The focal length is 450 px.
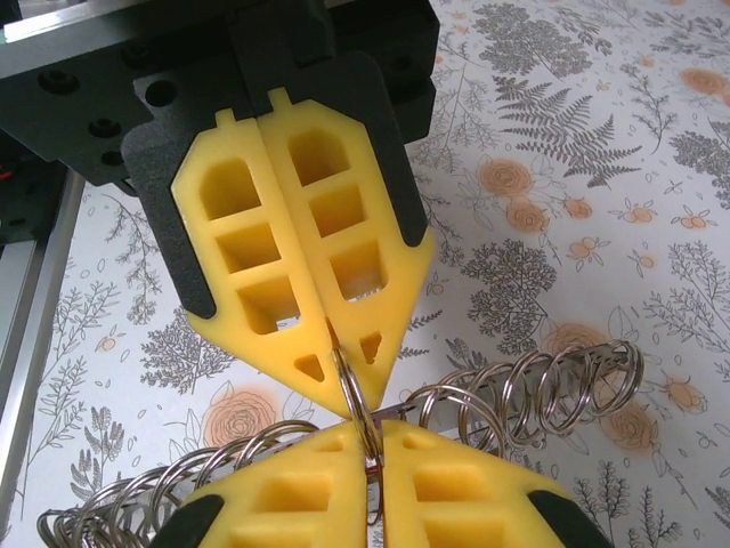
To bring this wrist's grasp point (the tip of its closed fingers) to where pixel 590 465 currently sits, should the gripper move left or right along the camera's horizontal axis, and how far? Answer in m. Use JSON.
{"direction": "right", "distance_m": 0.110}

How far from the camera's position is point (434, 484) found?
0.232 feet

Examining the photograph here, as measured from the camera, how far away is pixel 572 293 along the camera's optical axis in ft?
0.915

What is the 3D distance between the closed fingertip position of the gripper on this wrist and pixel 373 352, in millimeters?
19

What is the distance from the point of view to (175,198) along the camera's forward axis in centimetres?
8.6

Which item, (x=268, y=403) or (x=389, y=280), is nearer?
(x=389, y=280)

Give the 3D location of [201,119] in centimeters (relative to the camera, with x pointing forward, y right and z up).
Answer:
(8.7, -3.3, 3.0)

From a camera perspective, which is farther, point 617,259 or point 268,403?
point 617,259

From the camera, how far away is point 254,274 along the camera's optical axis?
87mm

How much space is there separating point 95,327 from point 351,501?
27.0cm

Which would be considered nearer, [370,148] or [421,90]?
[370,148]

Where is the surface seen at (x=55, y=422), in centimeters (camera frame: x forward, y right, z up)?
(24.0, -17.1, -8.1)

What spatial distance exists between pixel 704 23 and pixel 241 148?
587 millimetres

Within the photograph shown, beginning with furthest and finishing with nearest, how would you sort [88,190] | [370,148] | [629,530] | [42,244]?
[88,190] > [42,244] > [629,530] > [370,148]

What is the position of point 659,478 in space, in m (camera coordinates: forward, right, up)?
(0.217, 0.144, -0.101)

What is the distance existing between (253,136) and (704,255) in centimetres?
32.2

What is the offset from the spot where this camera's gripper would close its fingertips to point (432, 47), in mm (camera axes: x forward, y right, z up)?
(27, 16, 97)

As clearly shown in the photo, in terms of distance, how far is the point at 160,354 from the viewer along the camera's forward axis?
10.34 inches

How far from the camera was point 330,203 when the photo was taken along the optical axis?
0.091 meters

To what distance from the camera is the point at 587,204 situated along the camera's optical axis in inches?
12.65

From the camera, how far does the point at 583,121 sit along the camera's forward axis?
377 mm

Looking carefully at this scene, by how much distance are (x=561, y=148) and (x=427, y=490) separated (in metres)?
0.349

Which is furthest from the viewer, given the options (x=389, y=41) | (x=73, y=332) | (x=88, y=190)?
(x=88, y=190)

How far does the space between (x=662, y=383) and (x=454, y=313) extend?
120 millimetres

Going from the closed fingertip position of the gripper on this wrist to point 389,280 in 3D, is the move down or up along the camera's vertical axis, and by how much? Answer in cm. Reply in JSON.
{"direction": "up", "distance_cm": 3.4}

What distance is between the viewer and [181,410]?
243 millimetres

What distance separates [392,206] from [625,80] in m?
0.430
